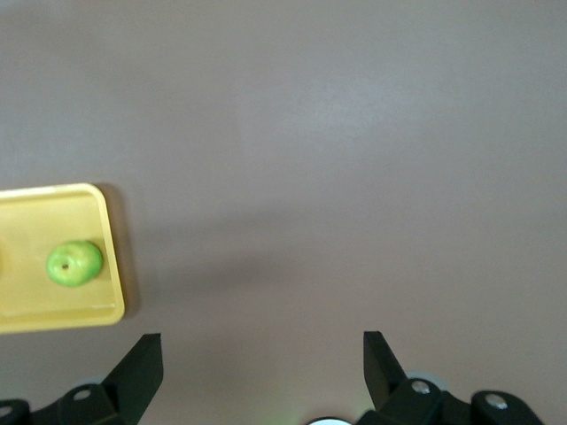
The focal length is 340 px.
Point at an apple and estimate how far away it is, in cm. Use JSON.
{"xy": [75, 262], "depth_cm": 57.3}
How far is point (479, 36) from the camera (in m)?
0.555
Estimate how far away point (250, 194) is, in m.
0.612
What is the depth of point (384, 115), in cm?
58.2
